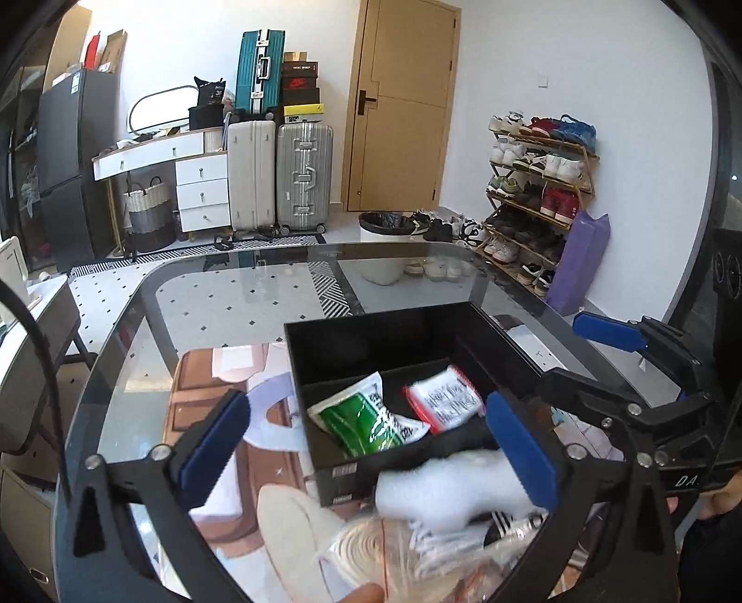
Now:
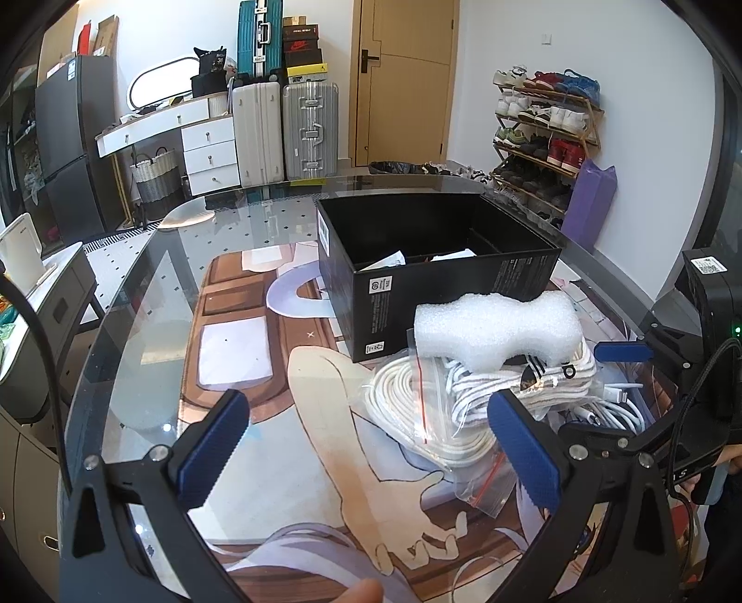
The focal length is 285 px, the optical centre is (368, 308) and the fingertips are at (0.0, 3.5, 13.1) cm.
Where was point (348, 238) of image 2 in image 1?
[318, 363]
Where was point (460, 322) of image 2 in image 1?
[421, 493]
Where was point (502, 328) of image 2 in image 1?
[464, 497]
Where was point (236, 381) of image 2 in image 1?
[207, 514]
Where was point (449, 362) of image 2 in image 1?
[412, 523]
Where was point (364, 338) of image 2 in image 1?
[330, 494]
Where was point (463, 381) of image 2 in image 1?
[426, 542]
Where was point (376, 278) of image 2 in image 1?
[339, 466]
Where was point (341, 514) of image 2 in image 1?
out of view
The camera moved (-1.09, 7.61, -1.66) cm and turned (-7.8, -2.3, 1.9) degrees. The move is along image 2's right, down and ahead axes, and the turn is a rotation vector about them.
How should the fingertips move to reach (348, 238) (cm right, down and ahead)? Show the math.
Same point in image 1: (318, 363)
Lens distortion: small
Without the rotation = (318, 363) rotated by (7.8, 2.3, -1.9) degrees = (332, 325)
Shift in y = 325 - 238 = 87 px
Pixels from centre = 325 - 308 = 17 px
Depth = (focal length * move down - pixels from centre * move ahead) / shift = (285 * 7.61 - 17 * (-1.66)) / 87 = (2168.85 - (-28.22)) / 87 = 2197.07 / 87 = 25.3 cm
Right of the camera = (x - centre x) * depth / focal length = (348 - 368) * 25.3 / 285 = -1.8 cm
Down from the camera = (y - centre y) * depth / focal length = (238 - 308) * 25.3 / 285 = -6.2 cm
Offset = (right, down, depth) - fingertips = (-1.8, -6.2, 25.3) - (0.0, 3.5, 13.1) = (-1.8, -9.7, 12.2) cm
If I closed now, would that point be between the fingertips? no
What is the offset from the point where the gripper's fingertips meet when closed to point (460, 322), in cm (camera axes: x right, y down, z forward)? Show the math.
Same point in image 1: (421, 493)
Lens distortion: too large to triangulate
Estimated depth ~ 14.3 cm
Right of the camera ~ 4.8 cm
Down from the camera ~ 0.8 cm
Offset = (right, down, depth) - fingertips = (4.8, 0.8, 14.3) - (0.0, 3.5, 13.1) = (4.8, -2.7, 1.2) cm
If I closed now, would that point be between the fingertips? no
